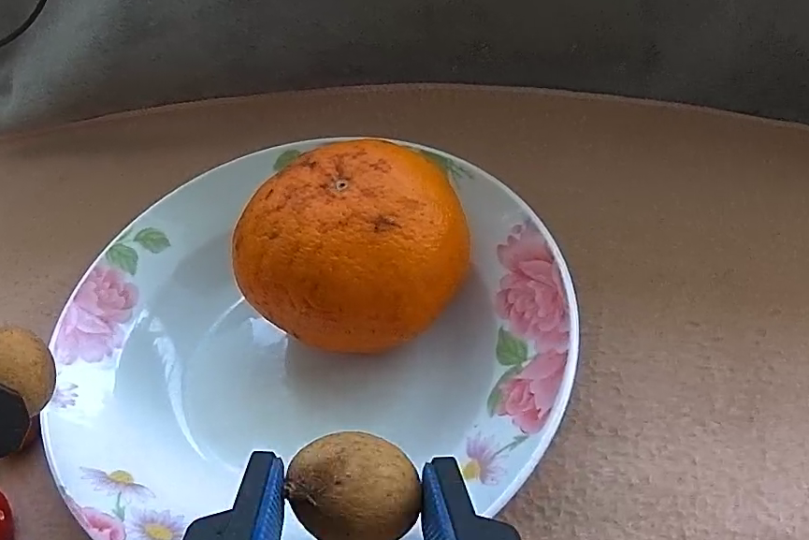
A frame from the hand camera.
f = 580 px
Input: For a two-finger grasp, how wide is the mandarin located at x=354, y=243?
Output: Approx. 6.7 cm
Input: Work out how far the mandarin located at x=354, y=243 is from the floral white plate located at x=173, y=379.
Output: Approx. 9.0 cm
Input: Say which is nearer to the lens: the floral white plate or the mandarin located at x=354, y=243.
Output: The mandarin
